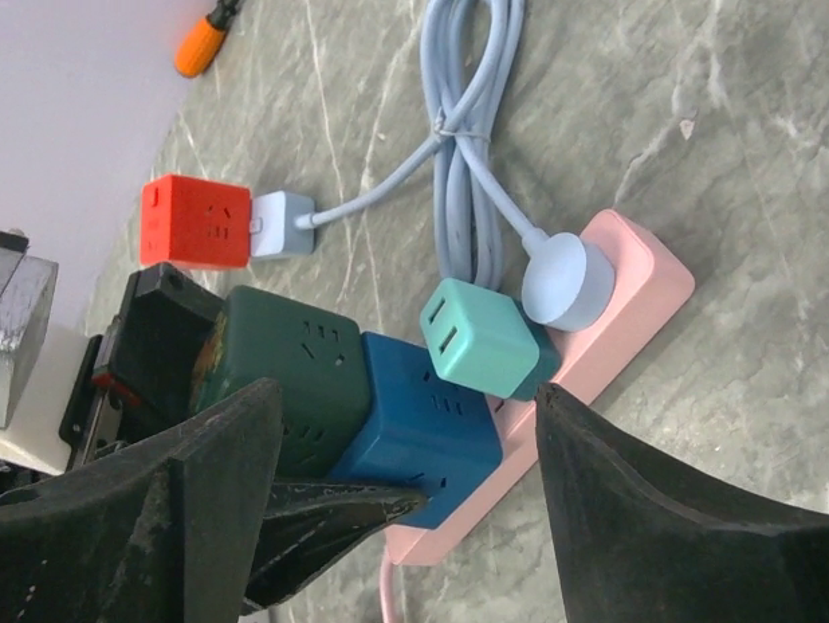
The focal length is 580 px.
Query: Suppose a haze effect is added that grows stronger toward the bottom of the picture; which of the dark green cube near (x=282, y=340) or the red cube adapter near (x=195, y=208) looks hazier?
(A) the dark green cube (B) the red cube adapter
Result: A
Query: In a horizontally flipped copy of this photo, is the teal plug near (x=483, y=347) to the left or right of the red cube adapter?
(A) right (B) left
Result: B
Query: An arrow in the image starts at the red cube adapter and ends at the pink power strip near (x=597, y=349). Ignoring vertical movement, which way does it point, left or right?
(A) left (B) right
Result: B
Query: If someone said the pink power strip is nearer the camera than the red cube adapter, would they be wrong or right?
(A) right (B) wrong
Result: A
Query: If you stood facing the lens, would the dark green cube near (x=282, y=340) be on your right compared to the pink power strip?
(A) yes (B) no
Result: A
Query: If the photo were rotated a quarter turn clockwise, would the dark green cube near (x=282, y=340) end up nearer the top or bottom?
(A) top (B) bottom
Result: A
